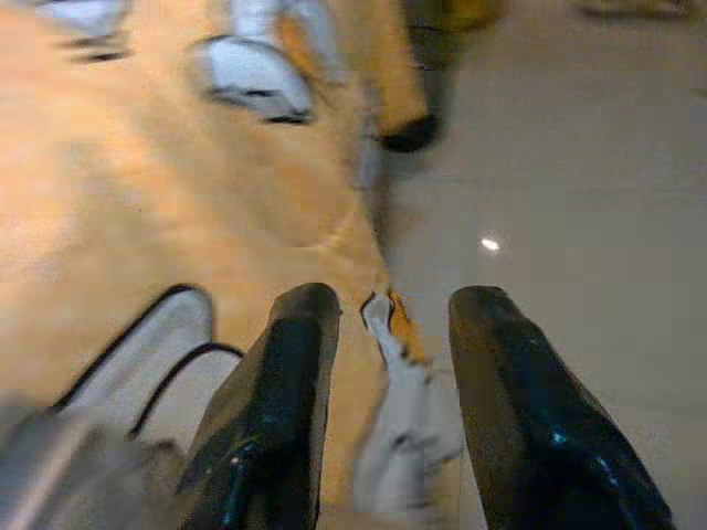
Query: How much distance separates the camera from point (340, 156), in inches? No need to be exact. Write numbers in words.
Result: Twenty inches
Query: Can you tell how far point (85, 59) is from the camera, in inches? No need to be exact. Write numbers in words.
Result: Thirteen inches
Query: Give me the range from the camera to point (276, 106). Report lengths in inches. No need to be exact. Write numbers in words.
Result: Seventeen inches
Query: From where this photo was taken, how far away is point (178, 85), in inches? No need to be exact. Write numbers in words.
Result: Fourteen inches
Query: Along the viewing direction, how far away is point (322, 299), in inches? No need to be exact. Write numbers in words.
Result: Three inches
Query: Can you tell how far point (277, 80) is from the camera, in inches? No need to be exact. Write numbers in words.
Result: Eighteen inches
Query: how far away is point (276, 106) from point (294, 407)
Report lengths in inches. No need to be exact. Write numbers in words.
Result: Seventeen inches
